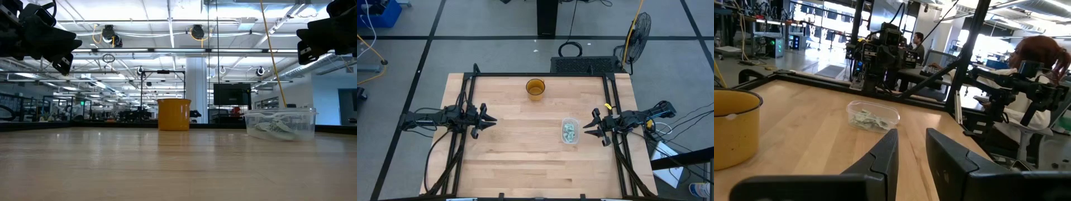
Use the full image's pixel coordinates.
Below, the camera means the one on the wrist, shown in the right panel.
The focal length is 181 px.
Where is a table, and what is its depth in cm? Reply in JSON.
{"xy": [931, 134], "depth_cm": 9.6}
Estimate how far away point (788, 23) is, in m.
4.366
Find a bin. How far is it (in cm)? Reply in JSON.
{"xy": [890, 114], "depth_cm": 54.2}
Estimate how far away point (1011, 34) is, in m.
4.516
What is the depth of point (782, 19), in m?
4.306
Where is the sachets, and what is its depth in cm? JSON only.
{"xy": [865, 117], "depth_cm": 47.9}
